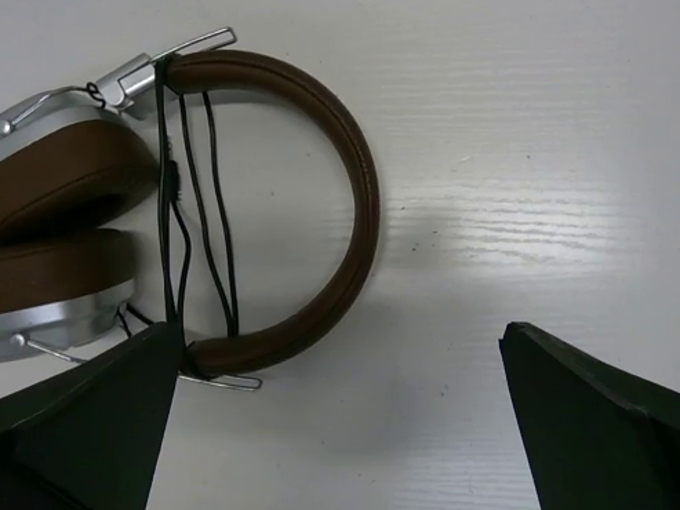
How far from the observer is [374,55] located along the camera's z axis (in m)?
0.258

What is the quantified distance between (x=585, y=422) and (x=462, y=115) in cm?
18.2

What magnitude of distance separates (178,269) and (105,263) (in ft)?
0.155

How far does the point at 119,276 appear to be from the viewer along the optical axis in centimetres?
23.9

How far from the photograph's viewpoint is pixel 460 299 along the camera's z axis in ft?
0.834

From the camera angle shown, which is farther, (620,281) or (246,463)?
(246,463)

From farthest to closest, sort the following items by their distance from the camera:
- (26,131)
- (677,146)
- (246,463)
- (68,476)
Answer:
(246,463)
(677,146)
(26,131)
(68,476)

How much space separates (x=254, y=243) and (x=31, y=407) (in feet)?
0.599

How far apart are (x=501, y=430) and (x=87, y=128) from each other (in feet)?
0.732

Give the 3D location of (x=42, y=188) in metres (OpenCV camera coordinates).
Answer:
(-0.115, -0.026, 0.210)

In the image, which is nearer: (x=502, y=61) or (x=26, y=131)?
(x=26, y=131)

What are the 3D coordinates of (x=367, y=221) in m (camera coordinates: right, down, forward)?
(0.012, -0.014, 0.232)

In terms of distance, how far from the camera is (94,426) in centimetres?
9.8

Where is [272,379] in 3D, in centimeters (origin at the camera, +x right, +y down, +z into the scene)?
(-3.3, 6.2, 26.9)

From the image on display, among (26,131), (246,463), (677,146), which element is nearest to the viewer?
(26,131)

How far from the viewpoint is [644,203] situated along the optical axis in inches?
9.49

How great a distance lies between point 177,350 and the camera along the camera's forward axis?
0.149m

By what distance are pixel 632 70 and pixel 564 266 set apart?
94 mm

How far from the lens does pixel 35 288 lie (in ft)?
0.689

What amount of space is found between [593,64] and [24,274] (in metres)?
0.257

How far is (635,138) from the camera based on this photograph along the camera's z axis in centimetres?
24.1

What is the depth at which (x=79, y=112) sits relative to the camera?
21.7 cm
